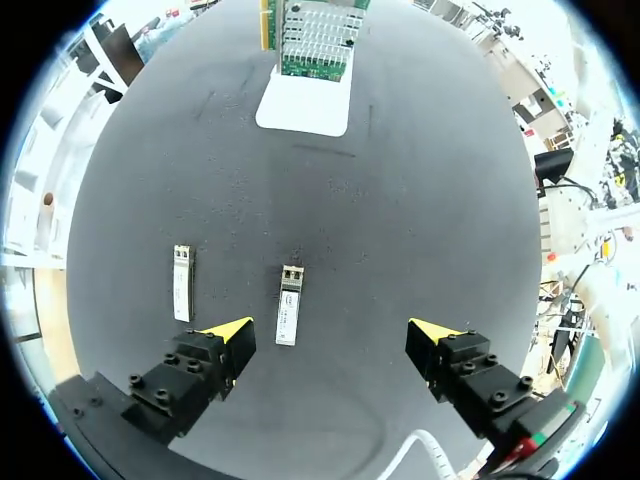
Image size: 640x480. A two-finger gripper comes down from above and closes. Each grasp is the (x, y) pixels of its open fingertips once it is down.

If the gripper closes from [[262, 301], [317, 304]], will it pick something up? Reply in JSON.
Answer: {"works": true}

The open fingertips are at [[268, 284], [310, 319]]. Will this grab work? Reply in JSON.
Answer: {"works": false, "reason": "slips"}

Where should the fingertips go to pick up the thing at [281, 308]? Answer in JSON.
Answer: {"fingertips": [[263, 303], [314, 309]]}

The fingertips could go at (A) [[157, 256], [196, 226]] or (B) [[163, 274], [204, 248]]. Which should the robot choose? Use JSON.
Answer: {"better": "B", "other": "slips"}

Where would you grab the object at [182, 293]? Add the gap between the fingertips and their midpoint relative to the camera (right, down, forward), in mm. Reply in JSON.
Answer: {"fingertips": [[167, 267], [201, 271]], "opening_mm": 33, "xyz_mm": [-111, 19, 132]}

